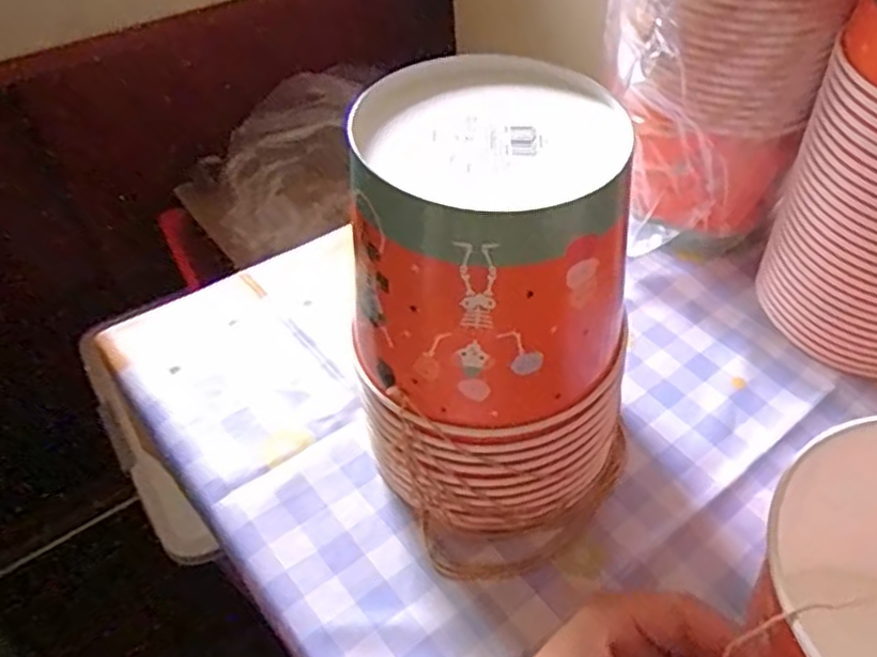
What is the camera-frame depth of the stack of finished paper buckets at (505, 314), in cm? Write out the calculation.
Opposite edges: (489, 56), (489, 579)
Actual size across the view: about 29.2 cm
Apparent size = 579 - 56 = 523 px
Focal length: about 740 px
Depth = focal length * actual size / apparent size = 740 * 29.2 / 523 = 41.3 cm
